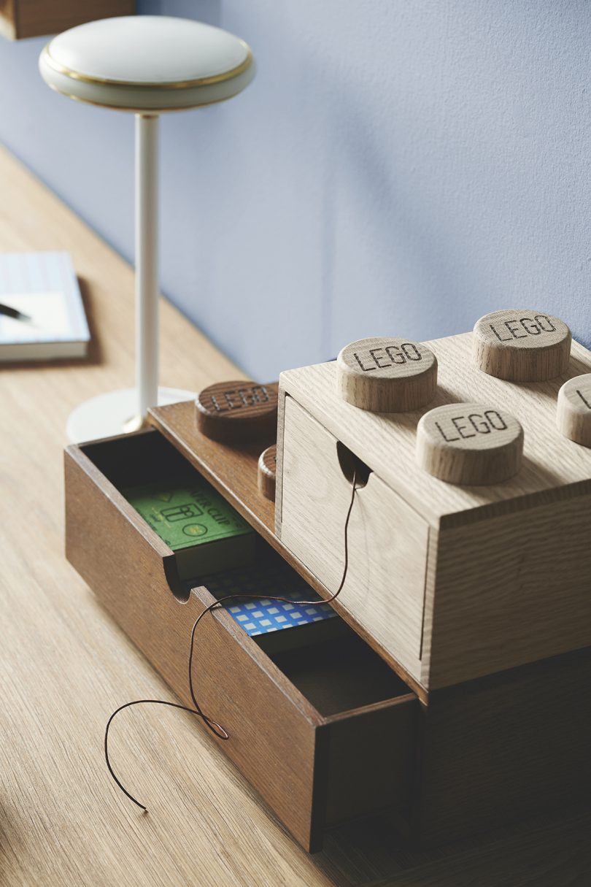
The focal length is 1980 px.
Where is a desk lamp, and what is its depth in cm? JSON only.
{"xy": [145, 93], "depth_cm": 113.2}
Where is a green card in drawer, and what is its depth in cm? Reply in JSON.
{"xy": [194, 525], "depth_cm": 108.3}
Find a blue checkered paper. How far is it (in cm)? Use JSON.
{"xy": [267, 609], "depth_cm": 102.4}
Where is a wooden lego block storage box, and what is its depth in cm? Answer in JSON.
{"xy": [243, 679], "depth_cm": 94.8}
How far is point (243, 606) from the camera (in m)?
1.028
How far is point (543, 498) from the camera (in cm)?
87.5
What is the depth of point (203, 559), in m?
1.068
